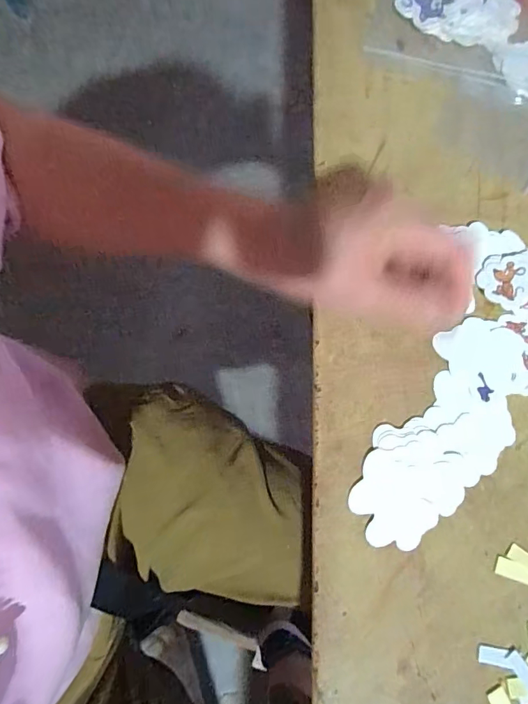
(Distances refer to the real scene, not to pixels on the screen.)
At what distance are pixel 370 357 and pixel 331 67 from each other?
25.4cm

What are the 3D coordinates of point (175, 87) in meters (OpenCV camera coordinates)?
(-0.207, -0.688, 1.310)

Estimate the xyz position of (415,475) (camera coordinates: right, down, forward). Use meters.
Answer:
(0.105, 0.085, 0.288)

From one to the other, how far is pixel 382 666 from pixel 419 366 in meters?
0.197

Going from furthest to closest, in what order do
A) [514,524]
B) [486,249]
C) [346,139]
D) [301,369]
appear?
[301,369], [346,139], [486,249], [514,524]

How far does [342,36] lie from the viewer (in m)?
0.402

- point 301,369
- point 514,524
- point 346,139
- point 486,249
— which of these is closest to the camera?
point 514,524

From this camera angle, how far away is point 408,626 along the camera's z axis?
26.3cm

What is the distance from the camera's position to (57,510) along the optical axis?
0.315 metres

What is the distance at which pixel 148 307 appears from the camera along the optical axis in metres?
1.171

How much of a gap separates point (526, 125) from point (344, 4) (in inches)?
7.53

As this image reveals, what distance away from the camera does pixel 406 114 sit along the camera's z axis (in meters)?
0.374

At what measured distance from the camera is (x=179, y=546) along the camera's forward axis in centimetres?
40.0

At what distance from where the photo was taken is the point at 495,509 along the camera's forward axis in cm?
28.0

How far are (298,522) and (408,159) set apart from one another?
306 millimetres

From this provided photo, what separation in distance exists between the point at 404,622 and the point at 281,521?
128mm

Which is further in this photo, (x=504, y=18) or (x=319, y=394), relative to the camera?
(x=504, y=18)

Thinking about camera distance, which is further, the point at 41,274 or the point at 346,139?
the point at 41,274

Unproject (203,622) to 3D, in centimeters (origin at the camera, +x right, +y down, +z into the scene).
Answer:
(-9.6, 48.2, 79.3)

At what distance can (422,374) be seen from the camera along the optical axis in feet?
1.026

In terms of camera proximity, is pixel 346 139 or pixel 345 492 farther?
pixel 346 139

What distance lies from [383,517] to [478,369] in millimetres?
127

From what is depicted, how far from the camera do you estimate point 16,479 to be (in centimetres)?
28.3
